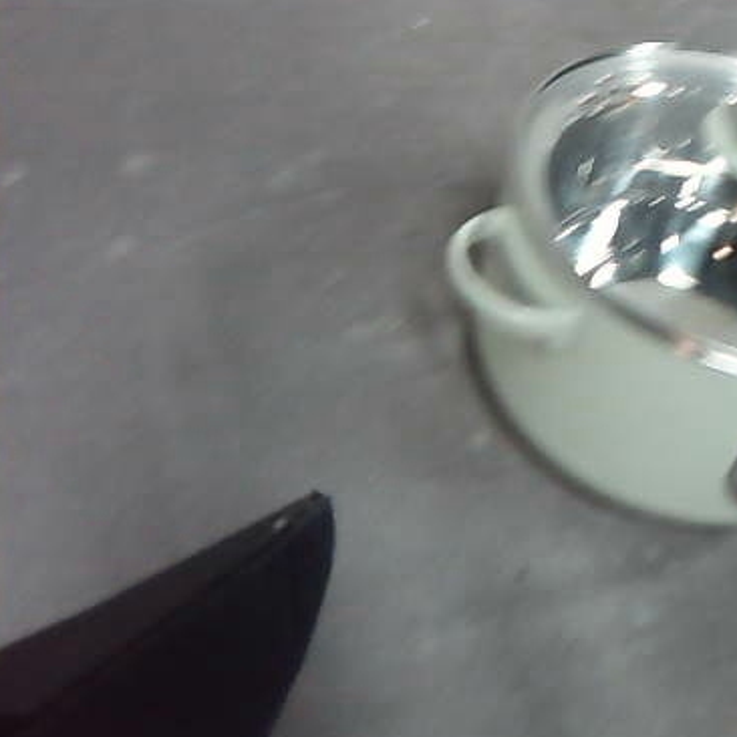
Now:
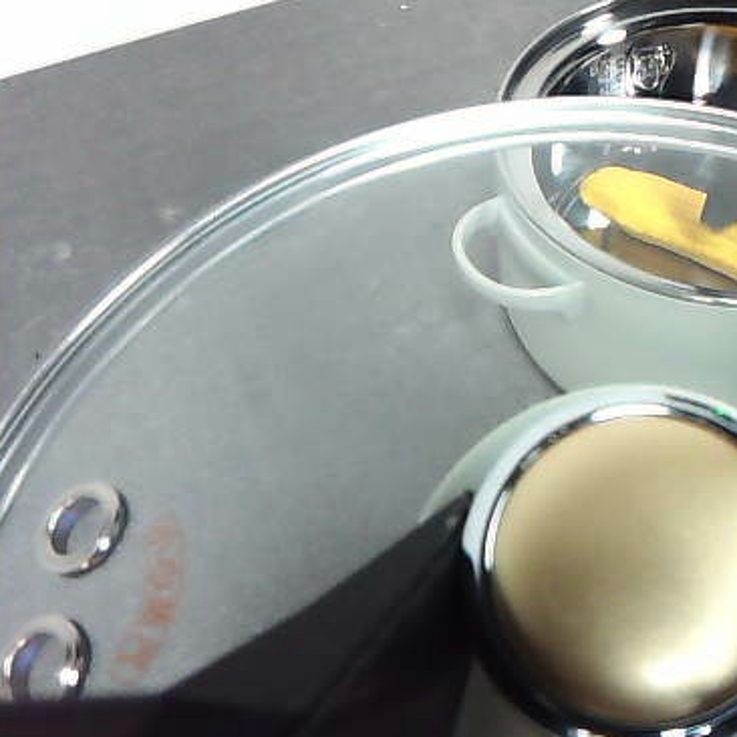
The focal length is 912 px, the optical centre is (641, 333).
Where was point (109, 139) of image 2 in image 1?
[91, 76]
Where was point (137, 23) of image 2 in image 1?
out of view
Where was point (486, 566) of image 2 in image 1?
moved
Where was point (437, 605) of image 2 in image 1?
on the gripper
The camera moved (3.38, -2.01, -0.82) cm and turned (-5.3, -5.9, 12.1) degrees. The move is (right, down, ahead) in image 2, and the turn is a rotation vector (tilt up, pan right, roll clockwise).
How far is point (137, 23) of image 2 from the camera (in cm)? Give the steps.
Same point in image 1: out of view, so can't triangulate
Depth ~ 68.8 cm
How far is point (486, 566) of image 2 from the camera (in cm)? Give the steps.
Same point in image 1: it moved, so can't triangulate
Depth ~ 10.7 cm
